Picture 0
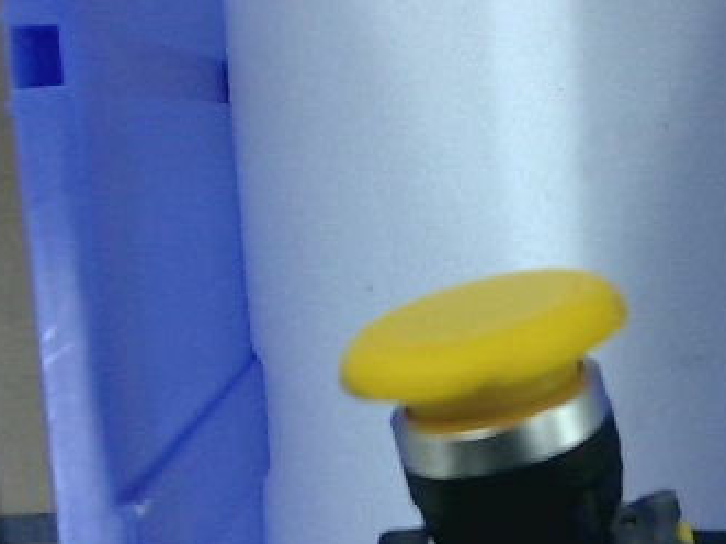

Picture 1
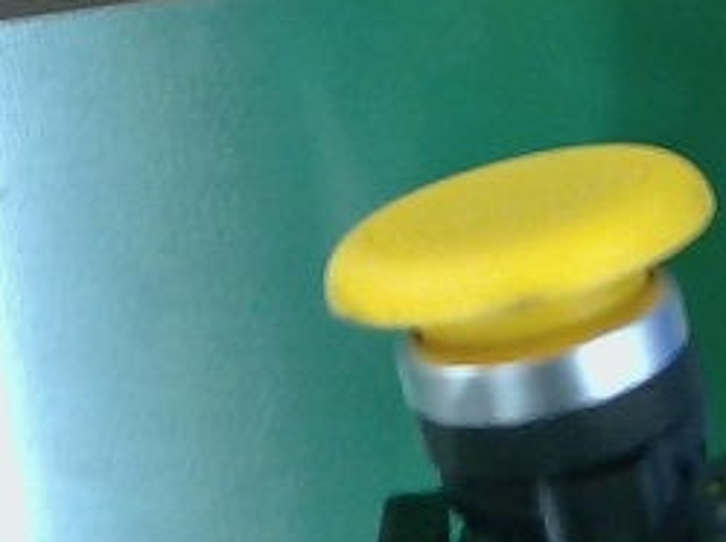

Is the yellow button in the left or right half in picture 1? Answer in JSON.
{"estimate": "right"}

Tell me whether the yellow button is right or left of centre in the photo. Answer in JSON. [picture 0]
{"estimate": "right"}

